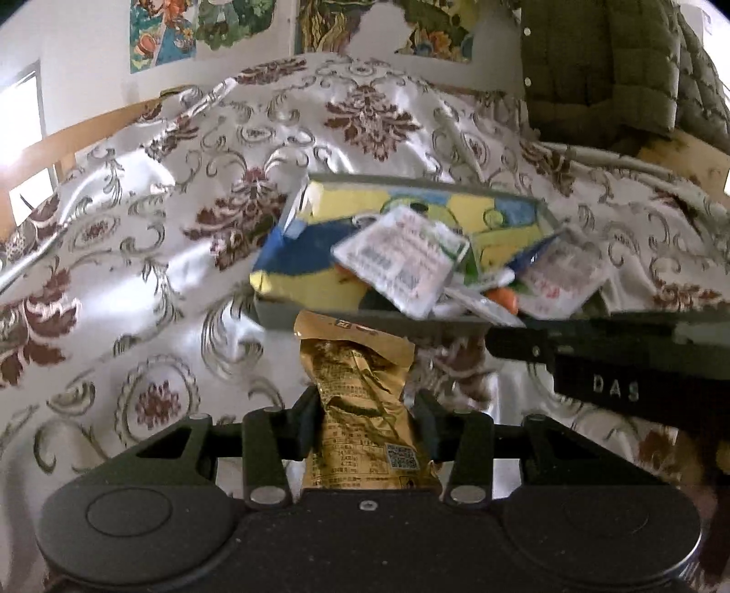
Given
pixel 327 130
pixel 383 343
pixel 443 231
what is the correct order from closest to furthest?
pixel 383 343
pixel 443 231
pixel 327 130

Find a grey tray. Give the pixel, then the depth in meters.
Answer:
[283, 317], 0.292 meters

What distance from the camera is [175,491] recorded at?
54mm

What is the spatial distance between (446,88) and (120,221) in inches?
35.51

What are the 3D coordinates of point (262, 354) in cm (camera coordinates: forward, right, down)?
(27.7, -9.0, 3.3)

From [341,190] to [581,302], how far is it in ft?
1.112

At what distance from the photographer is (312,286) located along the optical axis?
0.339 metres

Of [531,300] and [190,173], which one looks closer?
[531,300]

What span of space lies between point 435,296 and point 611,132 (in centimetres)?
61.5

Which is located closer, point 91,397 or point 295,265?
point 91,397

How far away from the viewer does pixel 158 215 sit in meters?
0.382

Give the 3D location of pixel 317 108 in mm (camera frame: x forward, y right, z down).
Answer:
(511, -89, -358)

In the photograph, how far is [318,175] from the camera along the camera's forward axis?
447 mm

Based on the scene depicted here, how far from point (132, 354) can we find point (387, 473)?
8.35 inches

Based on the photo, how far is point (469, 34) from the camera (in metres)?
0.748

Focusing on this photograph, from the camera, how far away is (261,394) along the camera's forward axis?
0.248 metres

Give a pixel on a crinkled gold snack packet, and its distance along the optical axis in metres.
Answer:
[361, 388], 0.142 metres

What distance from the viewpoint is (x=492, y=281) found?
0.950 ft

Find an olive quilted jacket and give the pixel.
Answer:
[616, 69]

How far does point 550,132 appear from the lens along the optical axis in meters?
0.641
